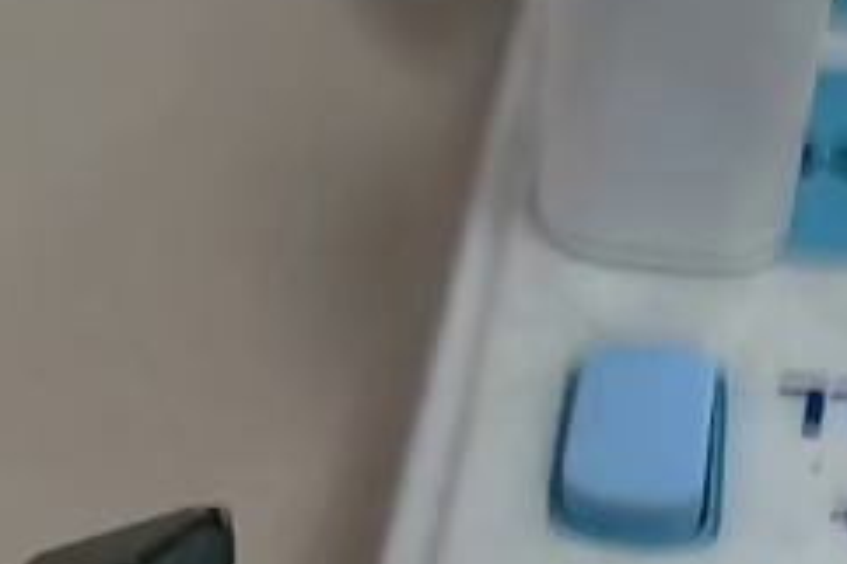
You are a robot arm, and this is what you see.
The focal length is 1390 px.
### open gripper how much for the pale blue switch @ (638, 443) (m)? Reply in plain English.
Close to 0.012 m.

